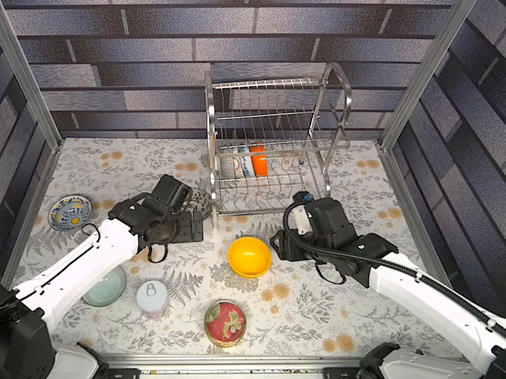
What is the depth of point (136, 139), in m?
1.257
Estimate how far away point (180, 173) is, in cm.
114.8
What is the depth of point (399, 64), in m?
1.053
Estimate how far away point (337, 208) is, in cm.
63.5
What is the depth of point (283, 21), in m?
0.952
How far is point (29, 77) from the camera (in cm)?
104.5
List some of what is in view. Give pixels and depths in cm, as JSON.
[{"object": "dark glass patterned bowl", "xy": [228, 163], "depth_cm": 100.6}, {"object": "blue yellow patterned plate", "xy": [70, 214], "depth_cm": 102.8}, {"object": "red floral bowl", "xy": [225, 322], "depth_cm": 80.6}]
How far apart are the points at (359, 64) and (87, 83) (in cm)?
84.1
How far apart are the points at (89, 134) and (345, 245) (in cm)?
95.4
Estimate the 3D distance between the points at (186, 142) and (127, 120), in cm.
21.8
